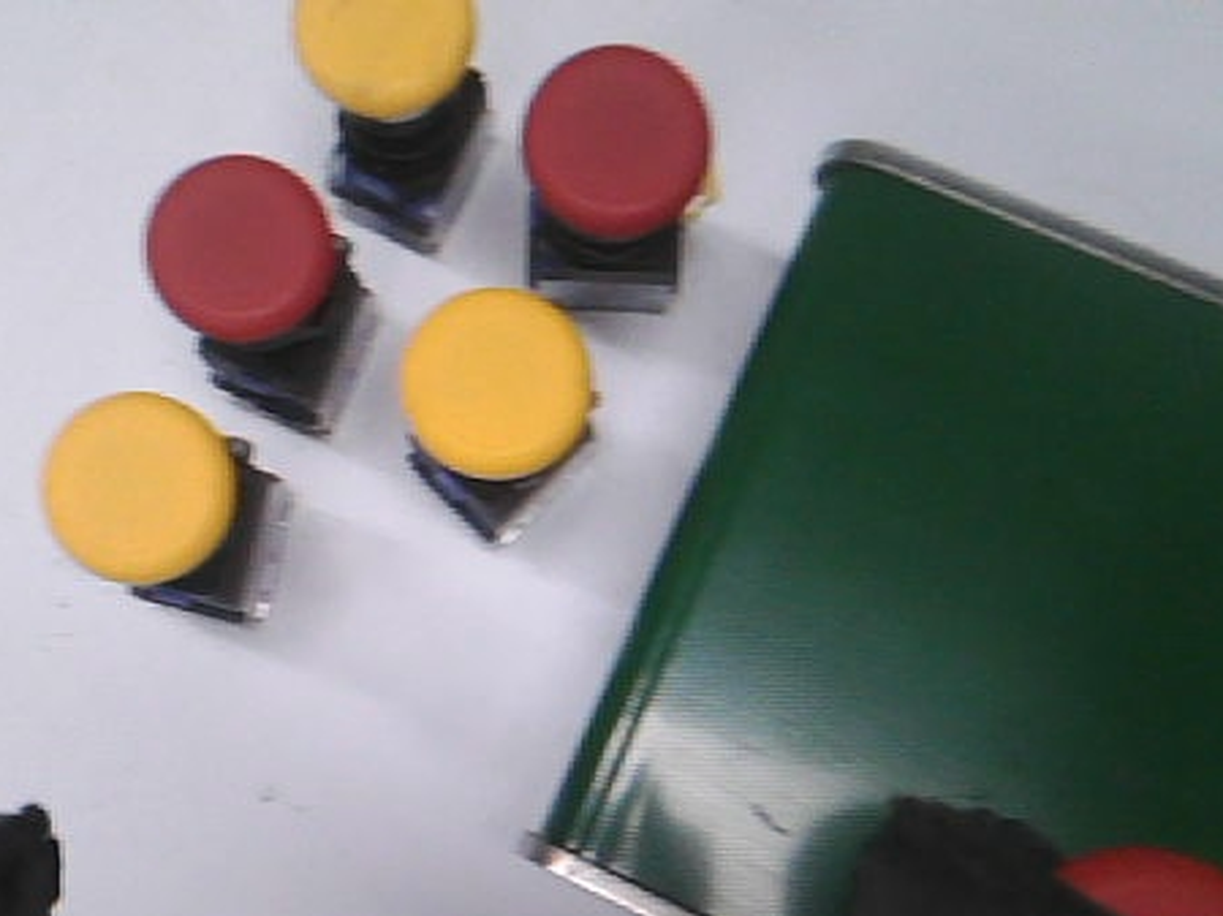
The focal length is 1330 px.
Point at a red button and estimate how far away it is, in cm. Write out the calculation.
Position in the image: (237, 243)
Opposite edges: (199, 167), (281, 333)
Size in the image = sqrt((281 - 199)**2 + (333 - 167)**2) = 185 px
Actual size ~ 3.8 cm
Distance from the camera = focal length * actual size / size in the image = 1330 * 3.8 / 185 = 27.3 cm
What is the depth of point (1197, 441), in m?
0.256
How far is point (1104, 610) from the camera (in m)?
0.253
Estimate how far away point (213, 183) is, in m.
0.269
